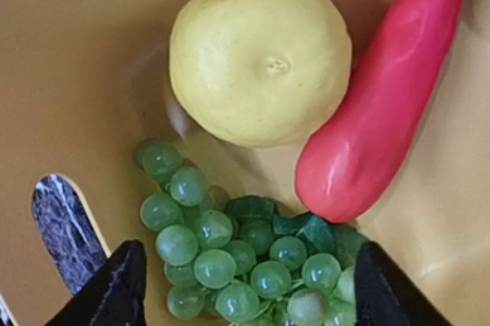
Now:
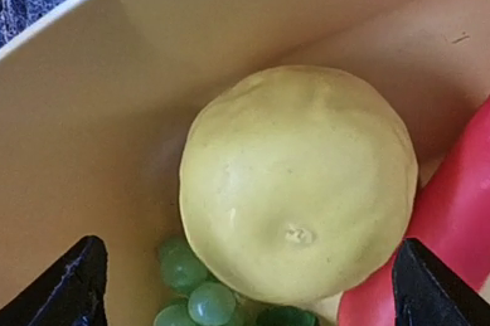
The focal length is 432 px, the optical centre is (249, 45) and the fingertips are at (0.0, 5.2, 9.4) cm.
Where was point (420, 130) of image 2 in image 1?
[351, 24]
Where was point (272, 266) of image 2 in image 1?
[258, 96]
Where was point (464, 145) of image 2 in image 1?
[382, 32]
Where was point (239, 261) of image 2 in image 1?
[230, 99]
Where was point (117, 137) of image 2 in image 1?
[106, 44]
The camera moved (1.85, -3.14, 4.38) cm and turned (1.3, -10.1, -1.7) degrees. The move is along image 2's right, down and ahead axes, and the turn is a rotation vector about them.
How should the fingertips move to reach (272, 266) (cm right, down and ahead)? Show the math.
In image 1: (258, 96)
Lens distortion: too large to triangulate
Depth ≈ 10.0 cm
Right of the camera ≈ 0.6 cm
Down from the camera ≈ 5.6 cm
From the fingertips = (right, down, depth) − fingertips = (0.6, 5.6, 10.0) − (0.0, 5.2, 9.4) = (0.6, 0.4, 0.6) cm
Would the fingertips close on that exact spot? yes
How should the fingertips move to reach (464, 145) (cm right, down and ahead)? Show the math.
In image 1: (382, 32)
Lens distortion: too large to triangulate
Depth ≈ 12.3 cm
Right of the camera ≈ 6.8 cm
Down from the camera ≈ 3.2 cm
From the fingertips = (right, down, depth) − fingertips = (6.8, 3.2, 12.3) − (0.0, 5.2, 9.4) = (6.8, -2.0, 2.9) cm
Would the fingertips close on that exact spot? no
